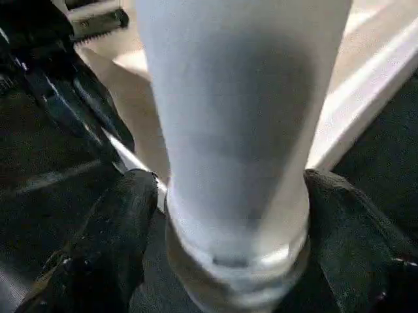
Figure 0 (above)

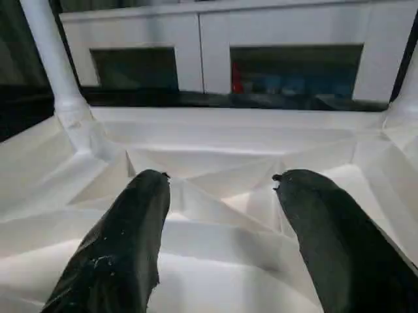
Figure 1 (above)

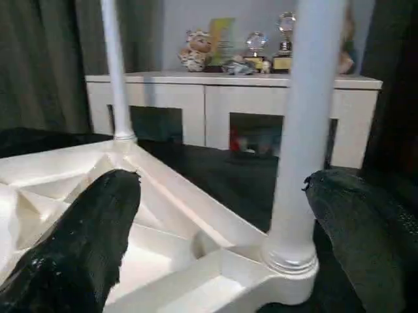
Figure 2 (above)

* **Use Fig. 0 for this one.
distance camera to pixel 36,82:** 165 mm
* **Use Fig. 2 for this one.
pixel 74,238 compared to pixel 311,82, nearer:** Pixel 74,238
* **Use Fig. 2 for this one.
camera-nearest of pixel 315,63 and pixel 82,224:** Pixel 82,224
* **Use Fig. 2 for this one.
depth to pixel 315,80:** 190 mm
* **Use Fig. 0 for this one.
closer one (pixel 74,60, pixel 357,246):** Pixel 357,246
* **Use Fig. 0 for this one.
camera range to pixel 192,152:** 60 mm
